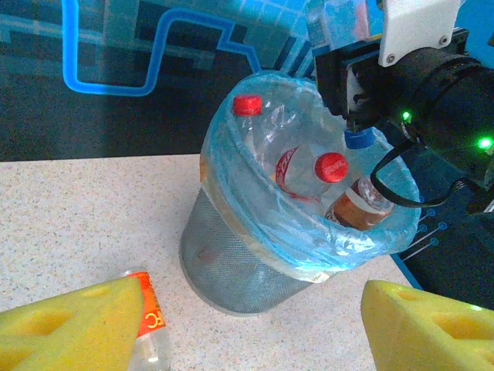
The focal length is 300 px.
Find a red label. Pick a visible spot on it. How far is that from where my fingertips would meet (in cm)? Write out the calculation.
Where the fingertips would meet: pixel (251, 295), depth ≈ 9.3 cm
Red label: pixel (153, 321), depth ≈ 37.0 cm
Forward = object depth − fingertip depth = 37.0 − 9.3 = 27.7 cm
Right of the fingertips ≈ -11.8 cm
Down from the fingertips ≈ 13.4 cm
Total distance = √(forward² + right² + down²) = √(27.7² + (-11.8)² + 13.4²) = 33.0 cm
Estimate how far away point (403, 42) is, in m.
0.21
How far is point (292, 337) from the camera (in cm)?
49.2
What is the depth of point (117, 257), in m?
0.46
